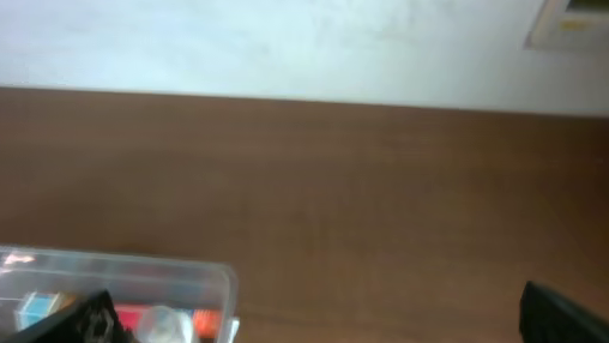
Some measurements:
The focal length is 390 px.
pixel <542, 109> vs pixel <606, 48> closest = pixel <606, 48>
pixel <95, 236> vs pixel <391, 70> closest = pixel <95, 236>
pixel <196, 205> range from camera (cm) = 53.1
